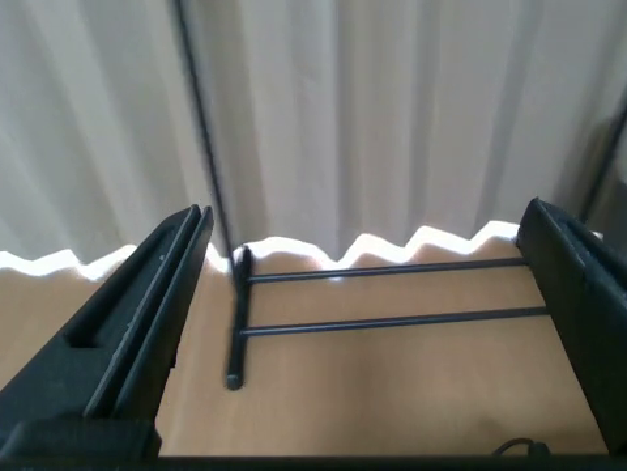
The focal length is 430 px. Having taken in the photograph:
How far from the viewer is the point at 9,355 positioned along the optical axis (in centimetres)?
101.6

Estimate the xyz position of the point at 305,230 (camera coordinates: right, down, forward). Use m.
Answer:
(-0.020, -0.011, 1.045)

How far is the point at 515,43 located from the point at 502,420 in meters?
0.708

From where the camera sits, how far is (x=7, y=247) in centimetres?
104.3

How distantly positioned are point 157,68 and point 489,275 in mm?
907

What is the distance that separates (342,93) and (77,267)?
31.31 inches

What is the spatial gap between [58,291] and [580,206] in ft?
4.295

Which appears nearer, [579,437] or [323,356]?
[579,437]

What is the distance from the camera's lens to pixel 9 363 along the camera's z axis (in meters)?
0.998

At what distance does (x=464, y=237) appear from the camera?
3.407 ft

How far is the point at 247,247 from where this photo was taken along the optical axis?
41.66 inches

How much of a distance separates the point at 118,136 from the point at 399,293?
2.392ft

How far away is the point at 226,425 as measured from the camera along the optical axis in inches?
33.20

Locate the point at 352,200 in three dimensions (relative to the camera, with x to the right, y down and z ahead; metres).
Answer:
(0.088, -0.079, 0.962)

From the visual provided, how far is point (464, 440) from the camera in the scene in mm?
774

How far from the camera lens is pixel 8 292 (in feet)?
3.643

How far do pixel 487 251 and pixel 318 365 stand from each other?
1.709 feet

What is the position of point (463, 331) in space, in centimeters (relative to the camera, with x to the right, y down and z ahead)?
(34.9, 22.4, 96.8)

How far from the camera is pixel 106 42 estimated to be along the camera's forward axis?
0.734 metres
